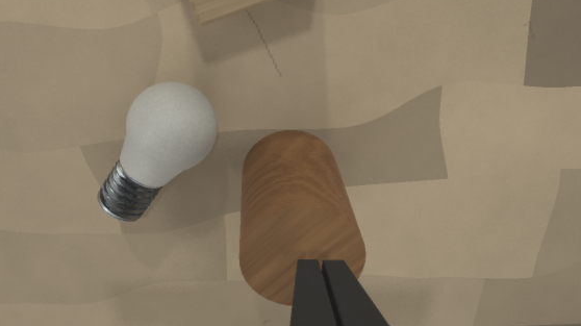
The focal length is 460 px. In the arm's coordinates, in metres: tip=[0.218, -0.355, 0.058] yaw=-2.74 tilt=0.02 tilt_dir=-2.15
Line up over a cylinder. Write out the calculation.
Cylinder: pixel (294, 214)
Going straight down, the gripper lands at: (312, 229)
Error right in the image ≈ -0.004 m
Error up in the image ≈ 0.005 m
Image right, in the arm's axes = (cos(yaw), sin(yaw)) = (cos(-2.74), sin(-2.74)) = (-0.920, -0.391)
Image up, in the arm's axes = (-sin(yaw), cos(yaw)) = (0.391, -0.920)
Move = error right * image right + error up * image up = -0.004 * (-0.920, -0.391) + 0.005 * (0.391, -0.920) = (0.006, -0.003) m
New position = tip + move = (0.218, -0.355) + (0.006, -0.003) = (0.224, -0.358) m
Length of the move = sqrt(0.006^2 + (-0.003)^2) = 0.007 m
Lined up already (within 0.02 m)? 0.007 < 0.02, so yes
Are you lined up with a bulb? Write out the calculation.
Bulb: pixel (157, 146)
Going straight down, the gripper lands at: (312, 229)
Error right in the image ≈ -0.042 m
Error up in the image ≈ 0.014 m
Image right, in the arm's axes = (cos(yaw), sin(yaw)) = (cos(-2.74), sin(-2.74)) = (-0.920, -0.391)
Image up, in the arm's axes = (-sin(yaw), cos(yaw)) = (0.391, -0.920)
Move = error right * image right + error up * image up = -0.042 * (-0.920, -0.391) + 0.014 * (0.391, -0.920) = (0.044, 0.004) m
New position = tip + move = (0.218, -0.355) + (0.044, 0.004) = (0.262, -0.351) m
Length of the move = sqrt(0.044^2 + 0.004^2) = 0.044 m
Lined up (within 0.02 m)? 0.044 >= 0.02, so no
